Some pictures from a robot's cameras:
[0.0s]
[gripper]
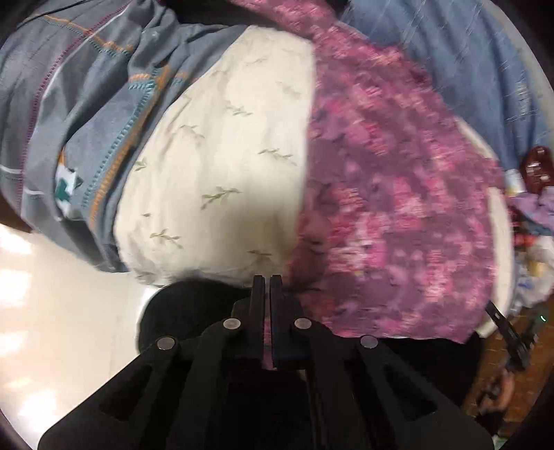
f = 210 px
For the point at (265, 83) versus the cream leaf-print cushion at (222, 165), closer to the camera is the cream leaf-print cushion at (222, 165).
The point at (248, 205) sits 0.14 metres from the camera.
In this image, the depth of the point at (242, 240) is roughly 0.14 metres.
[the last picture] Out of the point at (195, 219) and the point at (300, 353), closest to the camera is the point at (300, 353).
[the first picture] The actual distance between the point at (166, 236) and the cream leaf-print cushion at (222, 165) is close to 0.06 metres.
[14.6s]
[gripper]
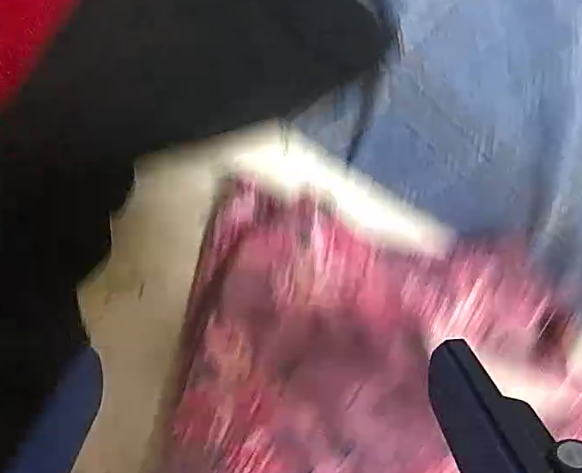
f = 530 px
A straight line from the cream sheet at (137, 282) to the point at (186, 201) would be 0.04 metres long.
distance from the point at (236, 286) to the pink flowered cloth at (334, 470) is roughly 0.08 metres
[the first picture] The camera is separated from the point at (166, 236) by 0.14 metres.
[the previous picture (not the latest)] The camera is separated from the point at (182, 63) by 0.16 metres.
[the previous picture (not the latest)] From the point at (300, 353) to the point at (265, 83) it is 0.21 metres.
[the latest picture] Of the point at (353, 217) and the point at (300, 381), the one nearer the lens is the point at (300, 381).
